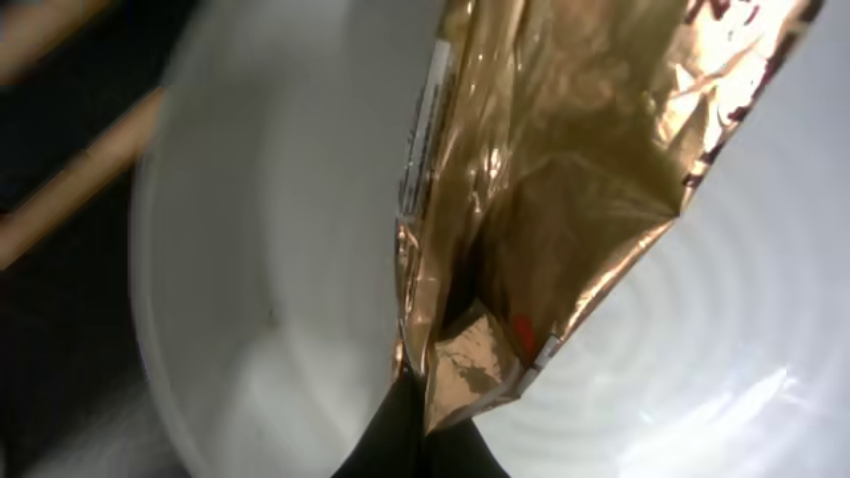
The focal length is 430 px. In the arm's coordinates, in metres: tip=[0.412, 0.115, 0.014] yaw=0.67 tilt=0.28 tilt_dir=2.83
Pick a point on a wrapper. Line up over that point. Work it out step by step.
Wrapper: pixel (591, 93)
Spot straight below the gripper: (427, 370)
Offset right in the image ≈ 0.032 m
Offset up in the image ≈ 0.064 m
Image right, in the arm's axes = (cos(yaw), sin(yaw)) = (cos(0.67), sin(0.67)) = (0.784, 0.621)
Image up, in the arm's axes = (-sin(yaw), cos(yaw)) = (-0.621, 0.784)
Move = offset right × image right + offset up × image up = 0.032 × (0.784, 0.621) + 0.064 × (-0.621, 0.784) = (-0.015, 0.070) m
Goal = tip + move = (0.412, 0.115) + (-0.015, 0.070) = (0.397, 0.185) m
Length of the move = √((-0.015)² + 0.070²) = 0.072 m
Already lined up (within 0.02 m)? 0.072 ≥ 0.02, so no
